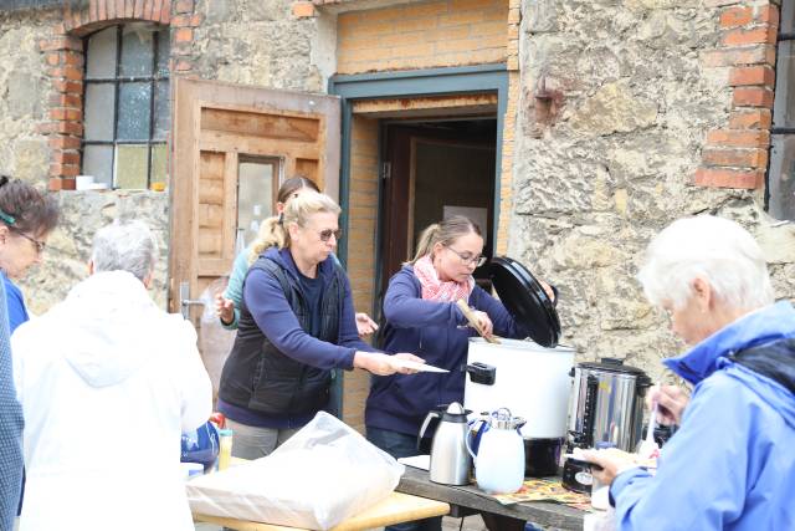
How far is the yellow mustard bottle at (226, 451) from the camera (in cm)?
366.6
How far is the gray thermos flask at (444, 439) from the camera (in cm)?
343.0
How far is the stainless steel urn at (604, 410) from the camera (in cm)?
334.4
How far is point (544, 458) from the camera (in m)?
3.570
